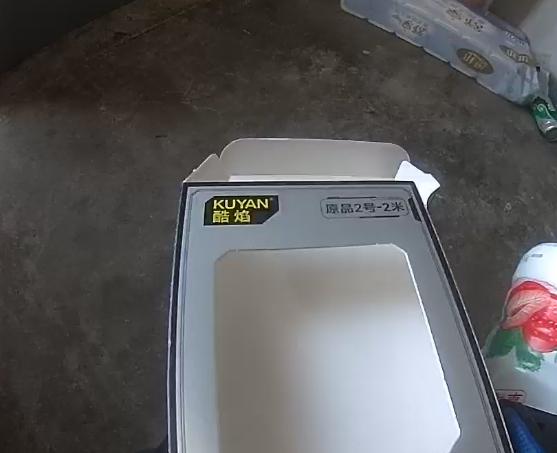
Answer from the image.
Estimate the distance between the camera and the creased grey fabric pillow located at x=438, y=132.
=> creased grey fabric pillow not found
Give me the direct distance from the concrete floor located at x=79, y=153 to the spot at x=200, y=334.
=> roughly 64.8 centimeters
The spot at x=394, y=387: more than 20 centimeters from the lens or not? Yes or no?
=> no
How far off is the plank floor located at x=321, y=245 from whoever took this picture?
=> not in view
